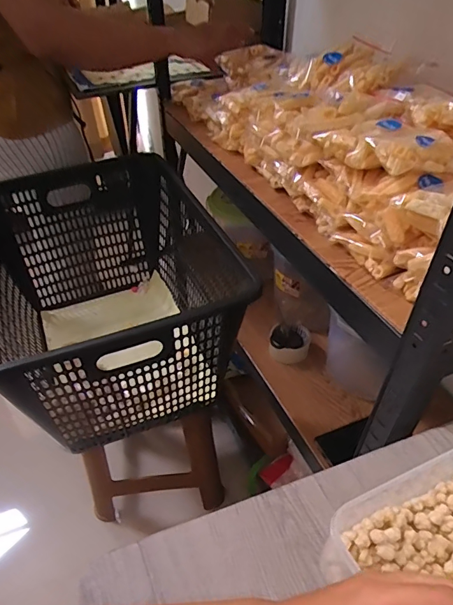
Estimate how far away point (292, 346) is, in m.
0.892
